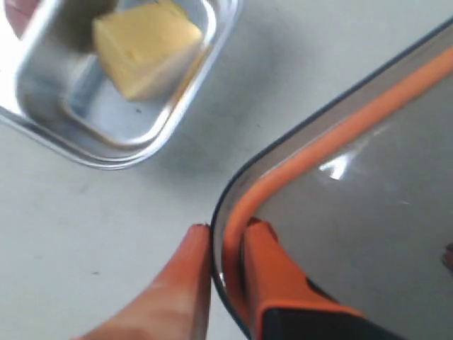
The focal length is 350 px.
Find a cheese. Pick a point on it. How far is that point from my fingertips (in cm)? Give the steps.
Where the fingertips would meet: pixel (229, 253), depth ≈ 12.0 cm
Cheese: pixel (146, 47), depth ≈ 20.6 cm
Ahead = object depth − fingertip depth = 20.6 − 12.0 = 8.6 cm
Right of the fingertips ≈ -4.8 cm
Down from the fingertips ≈ -9.7 cm
Distance = √(ahead² + right² + down²) = √(8.6² + (-4.8)² + (-9.7)²) = 13.8 cm
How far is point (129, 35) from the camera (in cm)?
20.3
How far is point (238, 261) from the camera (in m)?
0.108
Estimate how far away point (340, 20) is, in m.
0.258
